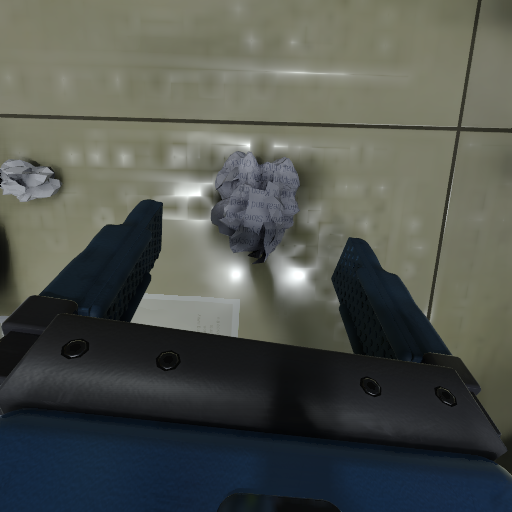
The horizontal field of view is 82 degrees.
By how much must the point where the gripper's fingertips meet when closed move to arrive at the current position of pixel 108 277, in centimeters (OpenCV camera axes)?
(-4.4, 1.3, -6.4)

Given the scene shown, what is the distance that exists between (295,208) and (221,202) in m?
0.058

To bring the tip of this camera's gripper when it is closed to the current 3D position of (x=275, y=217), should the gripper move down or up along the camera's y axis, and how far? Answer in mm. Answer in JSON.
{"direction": "up", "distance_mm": 22}

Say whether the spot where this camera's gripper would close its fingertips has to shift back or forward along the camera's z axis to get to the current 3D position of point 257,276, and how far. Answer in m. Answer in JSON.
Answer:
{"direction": "forward", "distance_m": 0.124}

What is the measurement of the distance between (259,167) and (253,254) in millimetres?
68

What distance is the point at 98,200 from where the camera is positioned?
0.847 ft

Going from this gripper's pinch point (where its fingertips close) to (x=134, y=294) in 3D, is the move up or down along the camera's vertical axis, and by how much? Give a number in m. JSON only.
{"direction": "down", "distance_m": 0.022}

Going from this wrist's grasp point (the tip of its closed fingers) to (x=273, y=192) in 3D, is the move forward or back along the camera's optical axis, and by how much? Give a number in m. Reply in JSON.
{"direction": "forward", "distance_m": 0.060}

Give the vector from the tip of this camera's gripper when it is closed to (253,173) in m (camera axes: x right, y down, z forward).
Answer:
(-0.001, -0.054, 0.064)

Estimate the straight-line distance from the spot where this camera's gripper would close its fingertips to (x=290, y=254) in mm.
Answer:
124

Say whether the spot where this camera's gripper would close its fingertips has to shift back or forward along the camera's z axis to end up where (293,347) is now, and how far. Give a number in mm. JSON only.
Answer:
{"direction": "back", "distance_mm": 85}

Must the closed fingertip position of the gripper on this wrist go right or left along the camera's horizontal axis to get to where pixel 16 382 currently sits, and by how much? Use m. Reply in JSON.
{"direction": "left", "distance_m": 0.039}

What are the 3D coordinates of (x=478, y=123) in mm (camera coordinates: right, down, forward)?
(191, -114, 252)

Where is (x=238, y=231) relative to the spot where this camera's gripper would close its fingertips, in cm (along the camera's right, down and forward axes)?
(-1.2, -1.2, 6.8)

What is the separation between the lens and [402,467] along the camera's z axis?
0.050 m

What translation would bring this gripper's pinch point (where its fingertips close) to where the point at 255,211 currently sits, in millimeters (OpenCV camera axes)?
(1, -26, 61)

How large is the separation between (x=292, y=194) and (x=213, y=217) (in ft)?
0.209

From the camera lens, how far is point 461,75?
0.243 meters

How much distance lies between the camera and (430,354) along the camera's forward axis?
88 mm

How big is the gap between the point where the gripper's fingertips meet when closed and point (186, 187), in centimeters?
13.1
